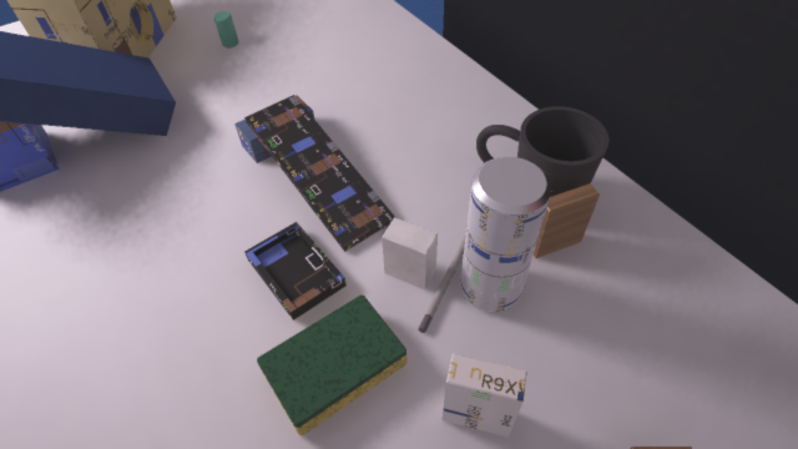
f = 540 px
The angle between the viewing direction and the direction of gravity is 39°.
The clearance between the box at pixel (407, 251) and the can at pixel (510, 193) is 23mm.
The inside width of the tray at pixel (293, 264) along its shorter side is 43mm.
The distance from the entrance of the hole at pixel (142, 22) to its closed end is 17mm.
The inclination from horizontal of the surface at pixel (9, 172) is 90°.
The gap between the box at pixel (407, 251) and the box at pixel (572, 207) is 88mm.
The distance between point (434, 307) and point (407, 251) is 54mm.
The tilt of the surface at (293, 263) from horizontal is 0°.
